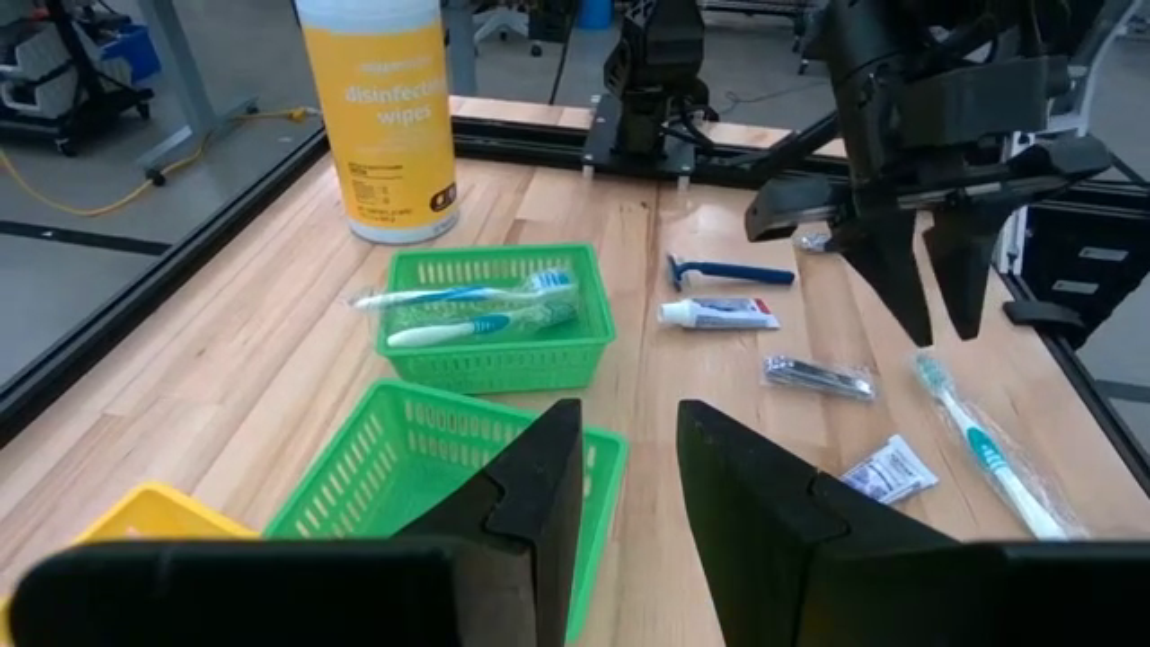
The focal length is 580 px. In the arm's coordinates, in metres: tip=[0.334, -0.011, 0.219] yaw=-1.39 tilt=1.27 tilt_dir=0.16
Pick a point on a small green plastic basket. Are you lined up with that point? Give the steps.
Small green plastic basket: at (421, 434)
Spot straight below the gripper: below the picture
Offset right in the picture ~ -0.095 m
Offset up in the picture ~ 0.167 m
Picture right, in the arm's axes = (cos(yaw), sin(yaw)) = (cos(-1.39), sin(-1.39)) = (0.180, -0.984)
Picture up, in the arm's axes = (-sin(yaw), cos(yaw)) = (0.984, 0.180)
Move = offset right * picture right + offset up * picture up = -0.095 * (0.180, -0.984) + 0.167 * (0.984, 0.180) = (0.147, 0.124) m
Target = tip + move = (0.334, -0.011) + (0.147, 0.124) = (0.481, 0.113) m
Distance to move = sqrt(0.147**2 + 0.124**2) = 0.192 m
Lined up (within 0.02 m)? 0.192 >= 0.02, so no
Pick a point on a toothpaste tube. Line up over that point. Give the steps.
Toothpaste tube: at (696, 313)
Spot straight below the gripper: below the picture
Offset right in the picture ~ 0.094 m
Offset up in the picture ~ 0.299 m
Picture right, in the arm's axes = (cos(yaw), sin(yaw)) = (cos(-1.39), sin(-1.39)) = (0.180, -0.984)
Picture up, in the arm's axes = (-sin(yaw), cos(yaw)) = (0.984, 0.180)
Move = offset right * picture right + offset up * picture up = 0.094 * (0.180, -0.984) + 0.299 * (0.984, 0.180) = (0.311, -0.039) m
Target = tip + move = (0.334, -0.011) + (0.311, -0.039) = (0.645, -0.050) m
Distance to move = sqrt(0.311**2 + (-0.039)**2) = 0.313 m
Lined up already (within 0.02 m)? 0.313 >= 0.02, so no
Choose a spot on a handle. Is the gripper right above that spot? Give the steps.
Handle: at (777, 277)
Spot straight below the gripper: below the picture
Offset right in the picture ~ 0.178 m
Offset up in the picture ~ 0.362 m
Picture right, in the arm's axes = (cos(yaw), sin(yaw)) = (cos(-1.39), sin(-1.39)) = (0.180, -0.984)
Picture up, in the arm's axes = (-sin(yaw), cos(yaw)) = (0.984, 0.180)
Move = offset right * picture right + offset up * picture up = 0.178 * (0.180, -0.984) + 0.362 * (0.984, 0.180) = (0.388, -0.110) m
Target = tip + move = (0.334, -0.011) + (0.388, -0.110) = (0.722, -0.121) m
Distance to move = sqrt(0.388**2 + (-0.110)**2) = 0.403 m
Lined up (within 0.02 m)? 0.403 >= 0.02, so no
